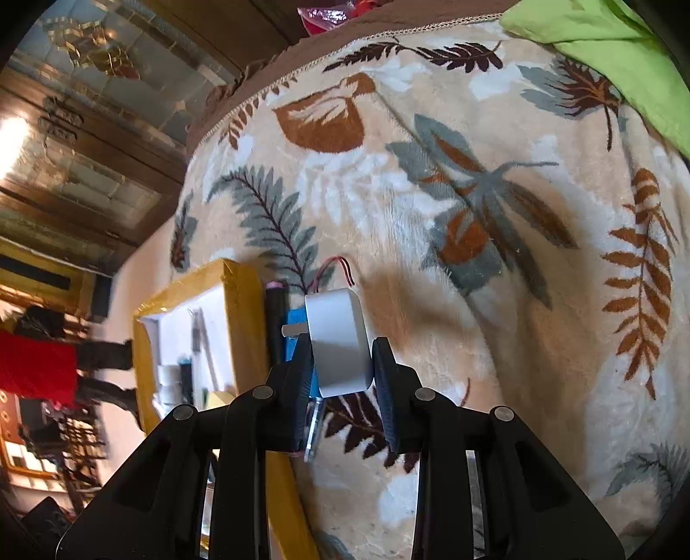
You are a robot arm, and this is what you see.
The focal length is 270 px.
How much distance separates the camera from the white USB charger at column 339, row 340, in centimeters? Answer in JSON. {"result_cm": 11.4}
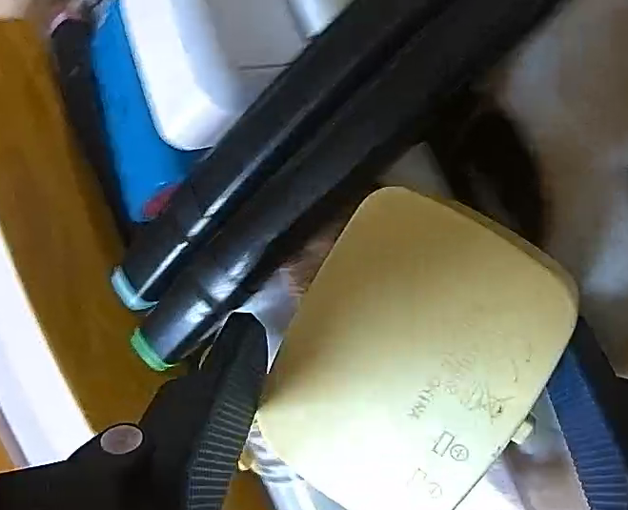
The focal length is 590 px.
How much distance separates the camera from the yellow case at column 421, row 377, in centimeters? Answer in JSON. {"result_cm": 9.6}
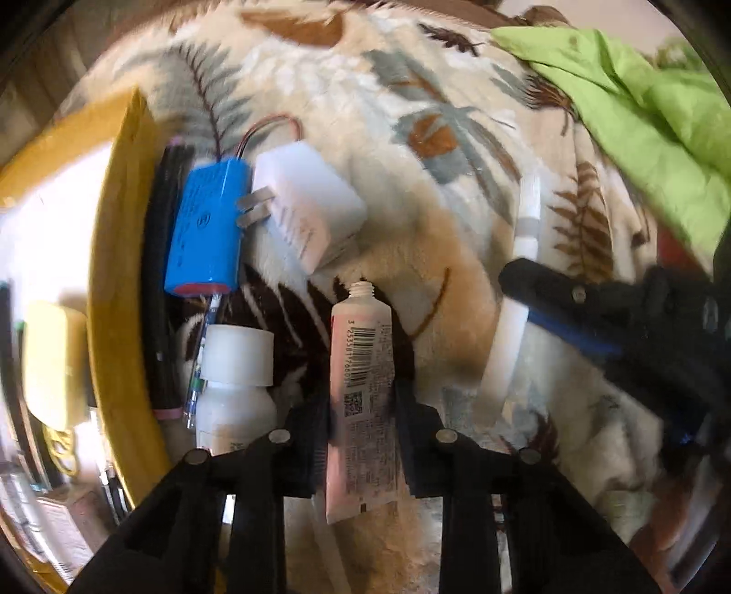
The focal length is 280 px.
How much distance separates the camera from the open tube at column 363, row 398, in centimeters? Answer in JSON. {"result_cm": 10.5}
